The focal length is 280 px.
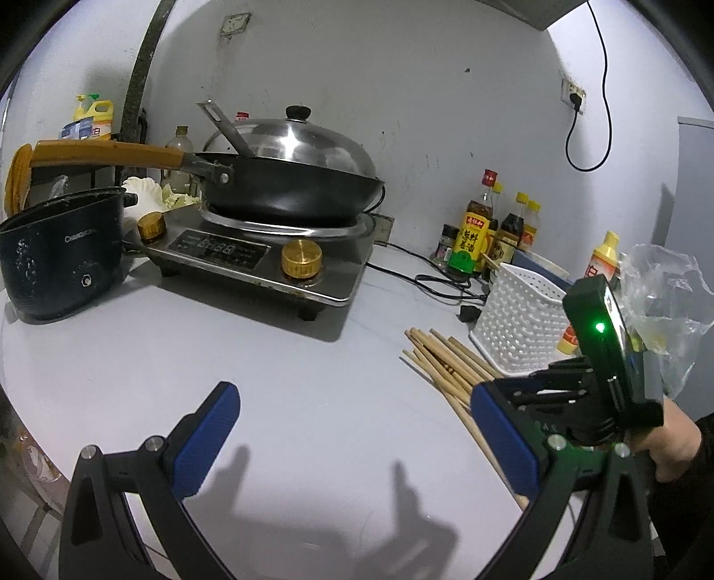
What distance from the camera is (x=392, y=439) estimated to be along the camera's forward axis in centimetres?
20.3

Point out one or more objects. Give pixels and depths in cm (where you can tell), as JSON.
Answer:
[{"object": "chopsticks", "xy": [446, 362], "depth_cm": 30.4}, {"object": "induction cooker", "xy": [267, 263], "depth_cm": 27.6}, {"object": "dark pot", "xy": [58, 258]}, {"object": "basket", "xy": [522, 325], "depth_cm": 27.7}, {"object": "lidded wok", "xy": [290, 188], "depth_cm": 29.6}]

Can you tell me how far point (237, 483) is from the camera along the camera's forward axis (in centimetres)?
14.0

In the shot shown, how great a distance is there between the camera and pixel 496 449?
0.263 ft

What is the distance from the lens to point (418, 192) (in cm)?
64.2

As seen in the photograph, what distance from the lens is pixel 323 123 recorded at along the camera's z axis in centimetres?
58.8

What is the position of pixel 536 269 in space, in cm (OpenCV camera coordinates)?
(35.9, -6.9, 45.0)

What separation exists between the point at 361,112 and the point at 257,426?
695 mm

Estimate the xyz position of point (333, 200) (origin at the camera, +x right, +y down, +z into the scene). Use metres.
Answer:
(-0.026, -0.134, 0.336)

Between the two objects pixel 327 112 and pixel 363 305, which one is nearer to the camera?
pixel 363 305

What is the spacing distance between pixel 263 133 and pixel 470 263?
0.491 metres

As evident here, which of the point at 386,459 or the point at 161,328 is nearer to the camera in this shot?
the point at 386,459

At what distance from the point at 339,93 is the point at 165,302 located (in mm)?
628

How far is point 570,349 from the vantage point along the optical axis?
38.6 cm

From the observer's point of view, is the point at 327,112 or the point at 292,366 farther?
the point at 327,112

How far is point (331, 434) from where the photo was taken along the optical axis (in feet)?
0.643

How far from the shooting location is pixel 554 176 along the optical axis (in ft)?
1.800

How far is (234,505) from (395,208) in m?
0.684
